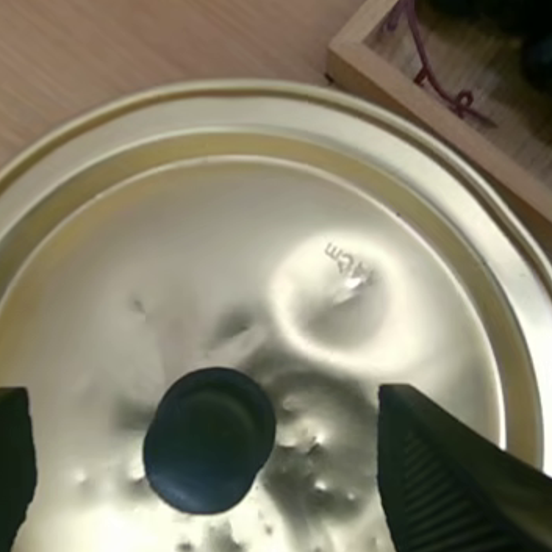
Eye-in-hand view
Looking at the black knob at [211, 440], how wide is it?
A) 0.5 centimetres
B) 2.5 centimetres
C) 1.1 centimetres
B
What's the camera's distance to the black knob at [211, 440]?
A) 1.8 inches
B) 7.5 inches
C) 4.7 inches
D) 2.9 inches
C
